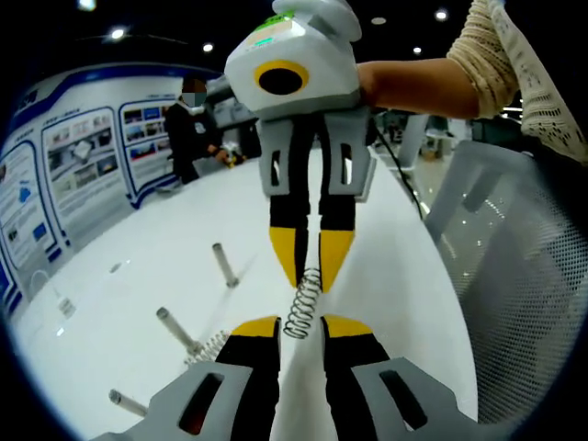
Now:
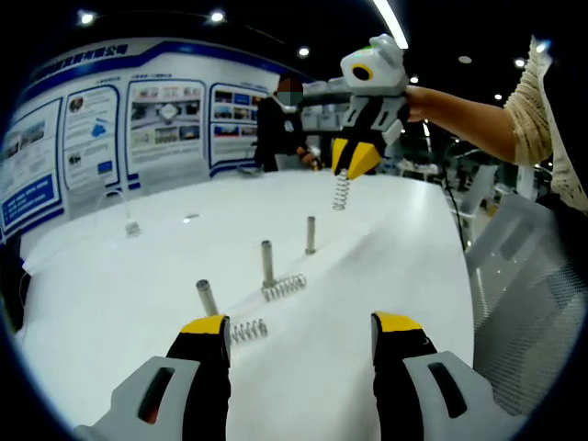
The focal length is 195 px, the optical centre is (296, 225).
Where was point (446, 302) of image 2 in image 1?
[425, 303]
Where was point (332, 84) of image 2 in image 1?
hidden
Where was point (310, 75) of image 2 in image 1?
[216, 70]
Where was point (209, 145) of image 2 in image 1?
[128, 172]
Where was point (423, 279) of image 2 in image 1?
[386, 279]
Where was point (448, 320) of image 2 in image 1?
[434, 329]
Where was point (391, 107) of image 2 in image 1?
moved
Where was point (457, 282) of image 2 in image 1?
[429, 266]
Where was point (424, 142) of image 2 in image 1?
hidden
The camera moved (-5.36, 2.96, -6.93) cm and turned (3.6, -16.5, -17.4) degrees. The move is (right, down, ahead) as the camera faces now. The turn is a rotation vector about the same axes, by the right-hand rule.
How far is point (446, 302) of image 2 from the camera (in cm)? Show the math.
In image 1: (425, 303)
Lens distortion: too large to triangulate
Depth by eye ≈ 17.6 cm
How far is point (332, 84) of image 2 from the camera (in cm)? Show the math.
In image 1: hidden, so can't triangulate
Depth by eye ≈ 214.1 cm
